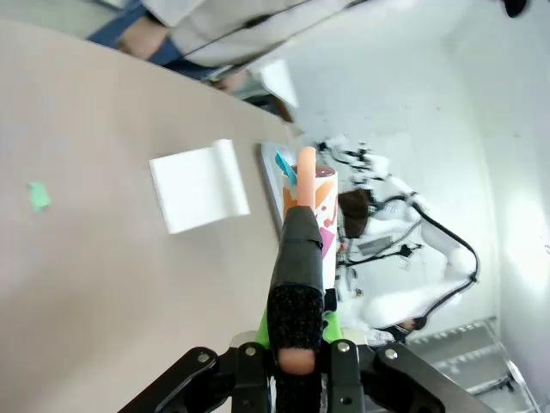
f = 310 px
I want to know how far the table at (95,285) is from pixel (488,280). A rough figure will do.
Around 170 in, point to point.
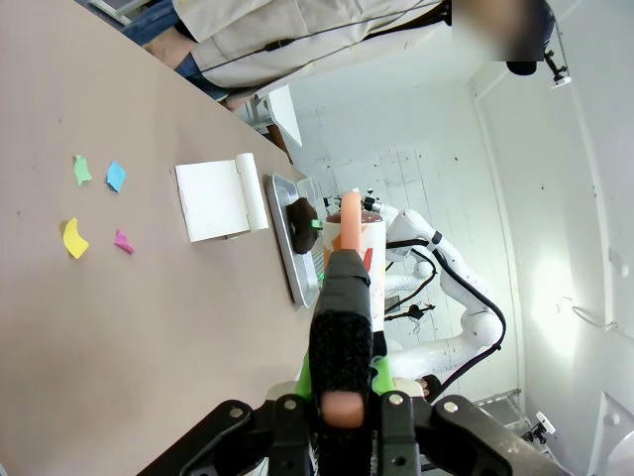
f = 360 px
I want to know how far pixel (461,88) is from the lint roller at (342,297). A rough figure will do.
Around 169 in, point to point.
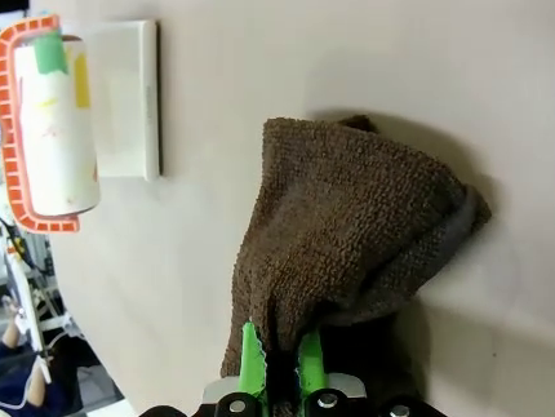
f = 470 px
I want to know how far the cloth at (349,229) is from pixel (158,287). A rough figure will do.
Around 11 in, point to point.
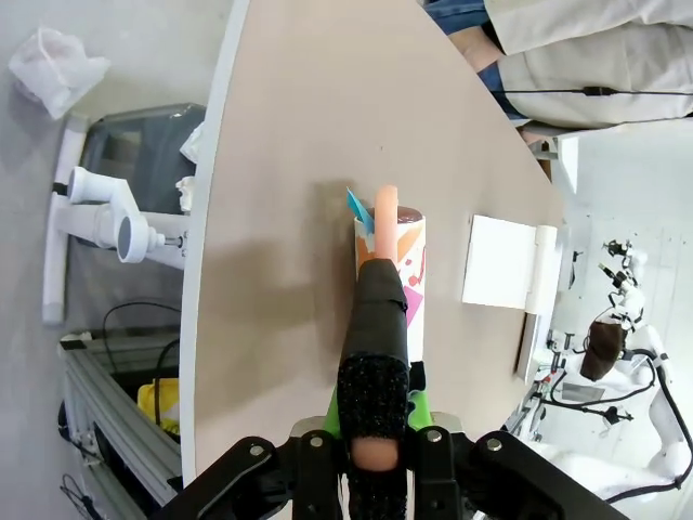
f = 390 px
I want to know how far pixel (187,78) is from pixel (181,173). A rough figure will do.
Around 19 in, point to point.
